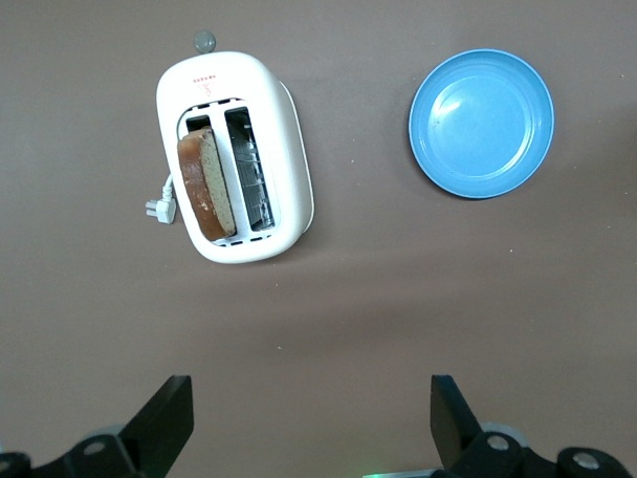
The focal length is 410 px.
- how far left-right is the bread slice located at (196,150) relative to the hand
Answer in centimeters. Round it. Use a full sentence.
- Lining my fingers up with the bread slice located at (196,150) takes a sideways move of 12 centimeters to the left.
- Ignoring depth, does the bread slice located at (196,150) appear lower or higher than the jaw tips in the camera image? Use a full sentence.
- In the camera image, the bread slice located at (196,150) appears higher than the jaw tips.
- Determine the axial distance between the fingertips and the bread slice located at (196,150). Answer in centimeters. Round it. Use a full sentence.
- The gripper's remaining advance to be level with the bread slice located at (196,150) is 21 centimeters.
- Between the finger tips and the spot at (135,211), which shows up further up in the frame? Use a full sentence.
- The spot at (135,211) is further up in the frame.
